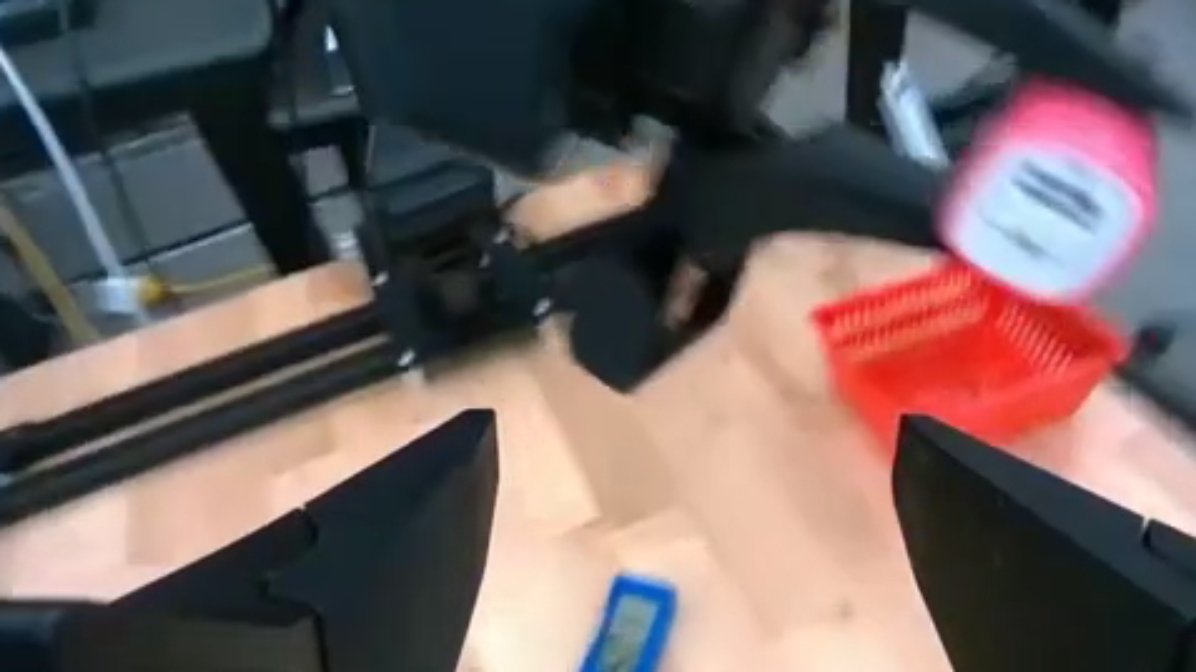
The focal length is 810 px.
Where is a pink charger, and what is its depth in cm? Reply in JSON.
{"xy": [1046, 219], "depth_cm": 13.7}
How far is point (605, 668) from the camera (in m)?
0.407
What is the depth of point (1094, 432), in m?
0.496
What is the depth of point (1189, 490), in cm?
45.8
